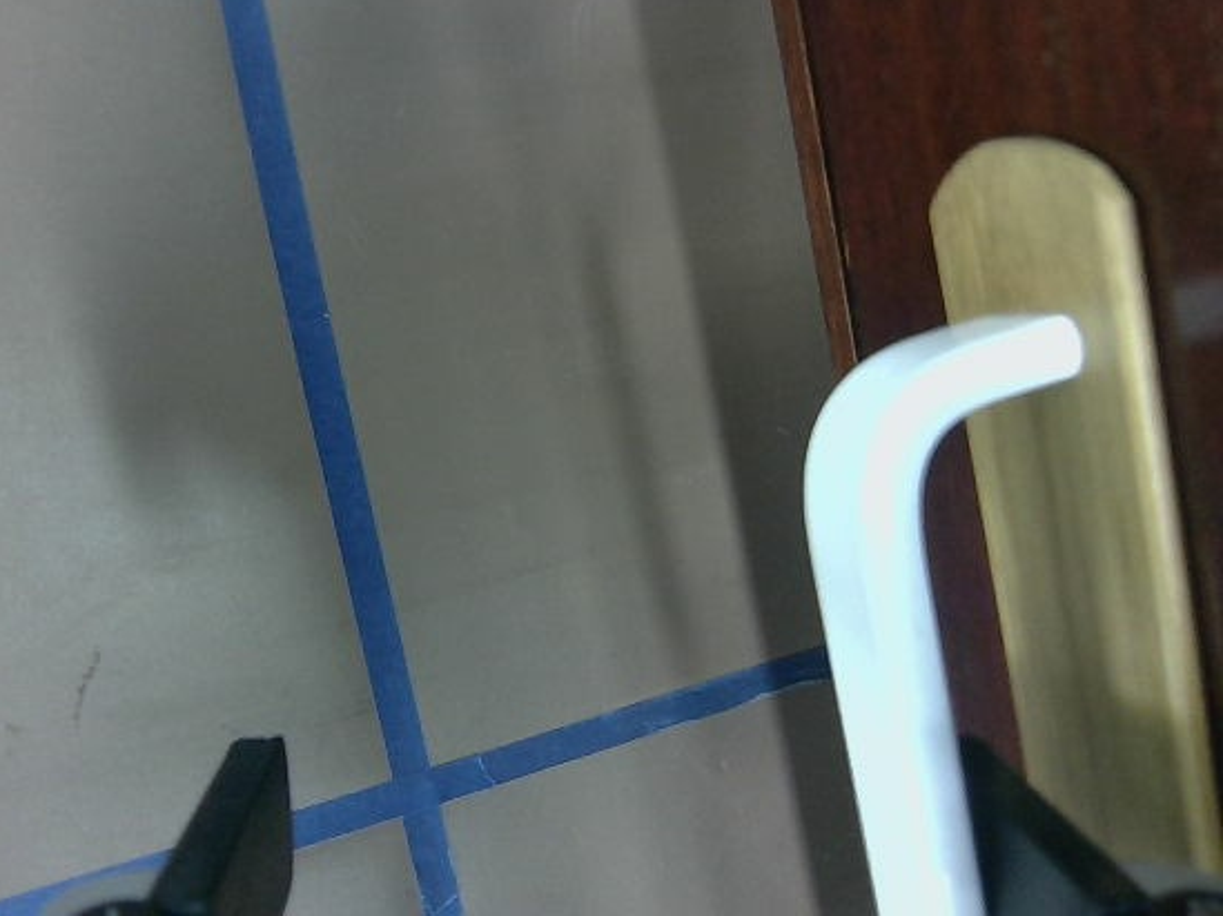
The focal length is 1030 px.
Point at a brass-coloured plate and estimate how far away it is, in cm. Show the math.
Location: (1032, 215)
Endpoints: (1022, 138), (1125, 858)
Size in the image = √((1125 - 1022)² + (858 - 138)²) = 727 px
True size ≈ 10.1 cm
Depth = focal length · true size / size in the image = 1030 · 10.1 / 727 = 14.3 cm
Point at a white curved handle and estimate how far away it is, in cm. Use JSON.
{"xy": [894, 408], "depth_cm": 13.4}
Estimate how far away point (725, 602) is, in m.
0.291
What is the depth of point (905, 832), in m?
0.131
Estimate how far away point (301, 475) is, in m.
0.257
